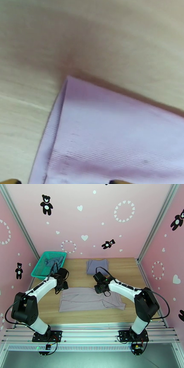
Query: How much distance separates the camera from the surface at <89, 120>?
a) 159 mm b) 91 mm
Result: a)
Query: how far away is the mauve garment at <130, 146> from the camera in this shot
a) 256 mm b) 166 mm c) 108 mm
Result: b)
Query: Checking: how far is the mauve garment at <130, 146> from the surface at <179, 156>?
a) 67 mm b) 135 mm
Result: a)
Query: Checking: how far is the surface at <94, 67> from the surface at <174, 149>?
a) 122 mm b) 68 mm
Result: a)
